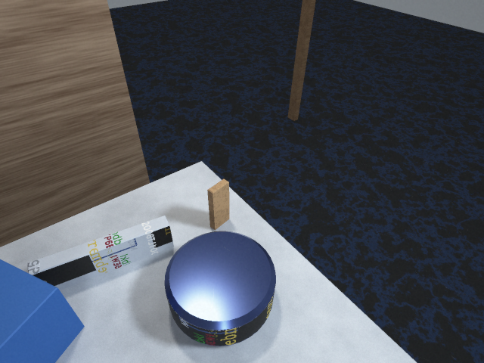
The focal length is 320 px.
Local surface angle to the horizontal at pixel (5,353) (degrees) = 90
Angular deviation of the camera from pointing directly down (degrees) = 48
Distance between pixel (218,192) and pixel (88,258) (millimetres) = 119
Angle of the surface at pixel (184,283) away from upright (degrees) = 90
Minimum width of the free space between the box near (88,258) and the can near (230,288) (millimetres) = 25
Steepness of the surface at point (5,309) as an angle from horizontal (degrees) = 0
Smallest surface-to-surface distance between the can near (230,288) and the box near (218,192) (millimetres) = 26
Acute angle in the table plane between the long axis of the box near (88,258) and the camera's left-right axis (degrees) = 28
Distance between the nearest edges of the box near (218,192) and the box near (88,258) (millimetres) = 40
